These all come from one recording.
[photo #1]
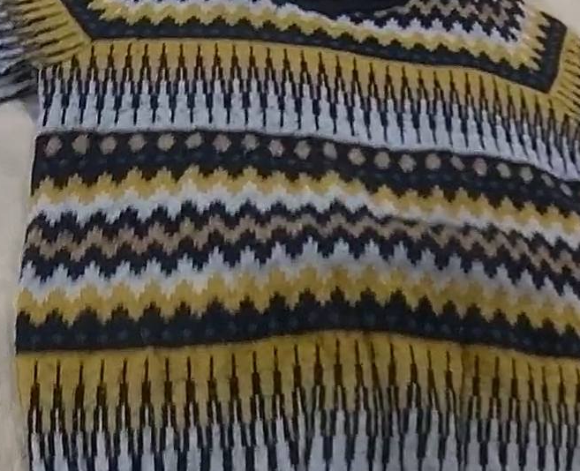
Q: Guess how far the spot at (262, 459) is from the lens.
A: 0.302 meters.
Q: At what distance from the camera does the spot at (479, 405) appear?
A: 0.336 meters.
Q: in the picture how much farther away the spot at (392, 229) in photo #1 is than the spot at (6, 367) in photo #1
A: 0.058 meters.
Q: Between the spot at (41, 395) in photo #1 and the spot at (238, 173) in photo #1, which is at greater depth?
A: The spot at (238, 173) in photo #1.
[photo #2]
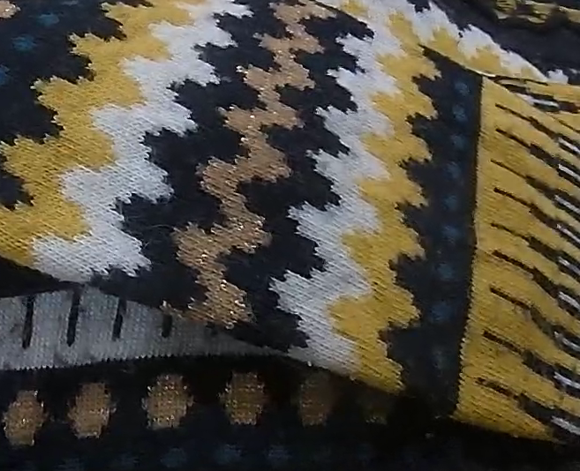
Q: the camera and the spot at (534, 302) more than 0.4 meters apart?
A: No.
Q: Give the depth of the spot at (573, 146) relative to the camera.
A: 0.200 meters.
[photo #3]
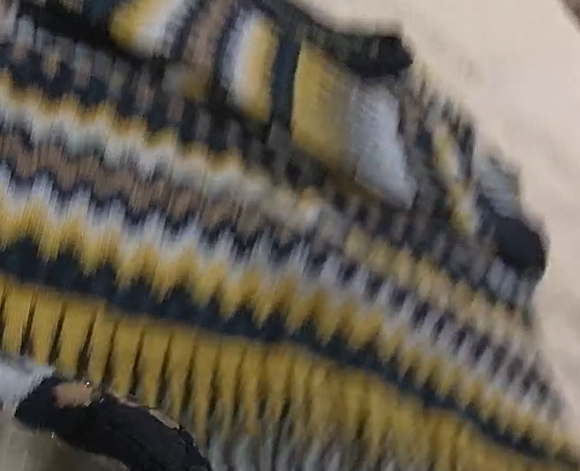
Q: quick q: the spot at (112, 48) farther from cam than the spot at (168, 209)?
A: Yes.
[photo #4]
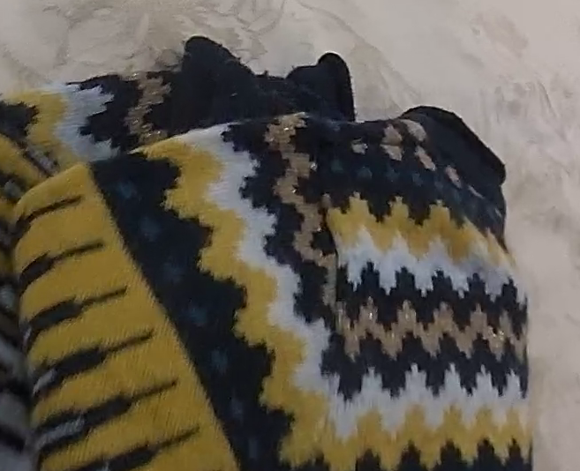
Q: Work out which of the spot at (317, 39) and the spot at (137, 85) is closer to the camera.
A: The spot at (137, 85).
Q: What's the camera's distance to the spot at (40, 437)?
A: 0.144 meters.
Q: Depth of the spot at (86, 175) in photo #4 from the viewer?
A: 0.166 meters.
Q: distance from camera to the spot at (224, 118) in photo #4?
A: 0.212 meters.
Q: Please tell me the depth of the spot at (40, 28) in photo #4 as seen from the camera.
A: 0.180 meters.
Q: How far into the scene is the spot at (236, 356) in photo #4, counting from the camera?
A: 0.170 meters.
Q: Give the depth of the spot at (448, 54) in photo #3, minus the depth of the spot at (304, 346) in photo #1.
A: 0.311 meters.
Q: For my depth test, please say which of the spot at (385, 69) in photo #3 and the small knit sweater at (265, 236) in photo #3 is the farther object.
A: The spot at (385, 69) in photo #3.
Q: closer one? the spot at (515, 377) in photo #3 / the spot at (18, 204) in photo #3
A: The spot at (18, 204) in photo #3.
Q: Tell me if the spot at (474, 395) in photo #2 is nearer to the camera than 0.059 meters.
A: No.
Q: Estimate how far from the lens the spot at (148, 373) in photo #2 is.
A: 0.130 meters.
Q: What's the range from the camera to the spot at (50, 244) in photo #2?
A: 0.117 meters.
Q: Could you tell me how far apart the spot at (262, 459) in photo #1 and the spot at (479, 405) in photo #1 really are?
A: 0.121 meters.
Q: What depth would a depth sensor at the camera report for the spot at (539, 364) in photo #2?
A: 0.157 meters.
